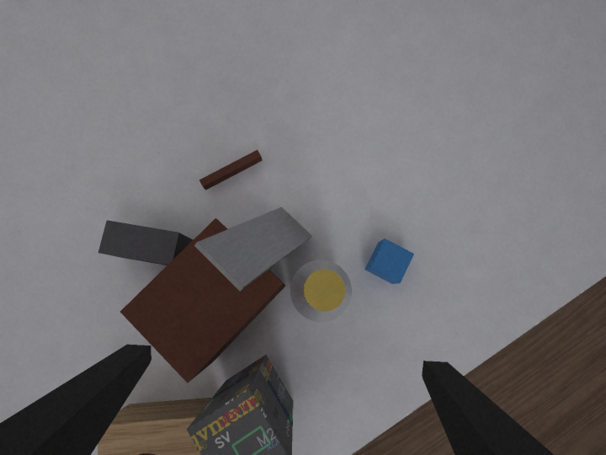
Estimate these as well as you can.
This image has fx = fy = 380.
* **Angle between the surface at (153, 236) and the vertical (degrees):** 90°
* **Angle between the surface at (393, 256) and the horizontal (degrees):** 0°
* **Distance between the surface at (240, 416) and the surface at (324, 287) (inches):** 4.0 inches
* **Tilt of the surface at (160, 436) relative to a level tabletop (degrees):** 0°
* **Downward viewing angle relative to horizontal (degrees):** 80°
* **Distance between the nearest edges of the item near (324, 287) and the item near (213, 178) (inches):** 5.2 inches
